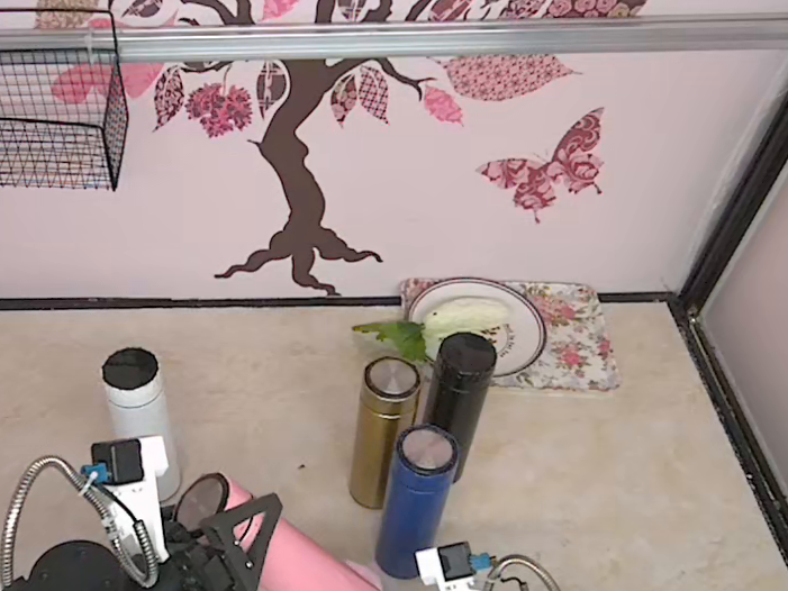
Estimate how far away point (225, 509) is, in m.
0.620
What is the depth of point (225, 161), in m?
1.102
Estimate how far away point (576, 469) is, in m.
1.060
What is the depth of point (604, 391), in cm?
112.0
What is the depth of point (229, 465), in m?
1.052
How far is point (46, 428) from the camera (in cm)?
108.9
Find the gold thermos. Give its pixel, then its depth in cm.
(391, 389), 85.3 cm
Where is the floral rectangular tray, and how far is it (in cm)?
(579, 354), 117.5 cm
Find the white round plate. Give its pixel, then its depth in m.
(487, 307), 1.168 m
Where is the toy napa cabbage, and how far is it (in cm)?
(445, 317), 115.5 cm
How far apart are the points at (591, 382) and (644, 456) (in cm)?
12.6
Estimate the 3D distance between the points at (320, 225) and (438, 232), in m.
0.178
